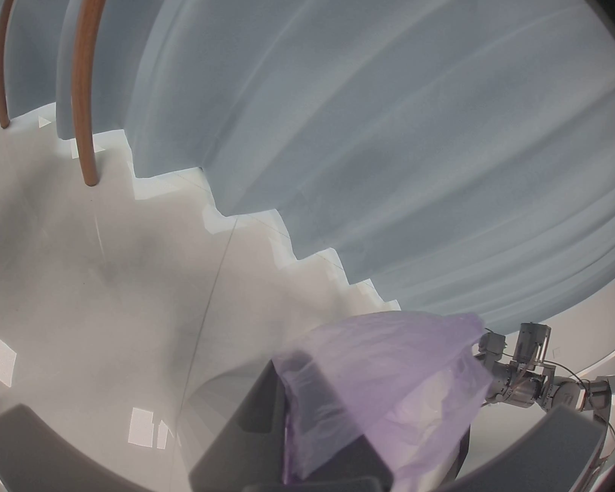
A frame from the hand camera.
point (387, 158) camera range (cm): 29
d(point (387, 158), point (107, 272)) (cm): 47
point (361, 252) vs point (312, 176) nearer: point (312, 176)
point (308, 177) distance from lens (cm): 37
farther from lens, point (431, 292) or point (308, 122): point (431, 292)
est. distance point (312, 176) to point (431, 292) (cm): 59
